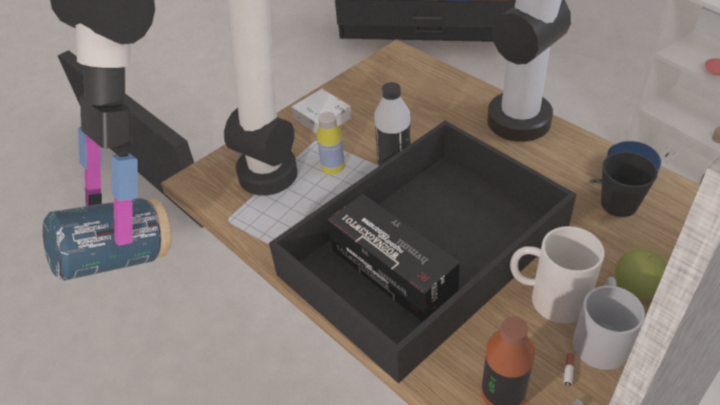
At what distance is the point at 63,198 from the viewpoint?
248.3 cm

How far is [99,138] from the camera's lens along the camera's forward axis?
798 mm

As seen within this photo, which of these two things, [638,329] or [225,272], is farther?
[225,272]

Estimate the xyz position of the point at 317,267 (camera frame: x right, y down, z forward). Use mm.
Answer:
(-64, 99, 1017)

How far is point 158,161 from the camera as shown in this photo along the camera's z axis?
7.435ft

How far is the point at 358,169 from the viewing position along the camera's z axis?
3.823ft

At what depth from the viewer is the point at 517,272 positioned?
933 millimetres

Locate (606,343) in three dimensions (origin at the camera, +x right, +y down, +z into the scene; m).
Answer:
(0.306, 0.175, 0.829)

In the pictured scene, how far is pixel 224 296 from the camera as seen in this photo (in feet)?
6.925

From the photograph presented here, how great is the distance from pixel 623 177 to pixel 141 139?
1.681 meters

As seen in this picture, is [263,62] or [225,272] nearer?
[263,62]

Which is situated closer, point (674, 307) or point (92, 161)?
point (674, 307)

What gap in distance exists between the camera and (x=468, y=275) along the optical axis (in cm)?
98.7

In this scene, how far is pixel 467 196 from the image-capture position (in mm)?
1101

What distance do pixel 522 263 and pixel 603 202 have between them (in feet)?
0.623

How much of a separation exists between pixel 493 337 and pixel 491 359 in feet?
0.082

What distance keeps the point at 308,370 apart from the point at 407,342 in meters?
1.138
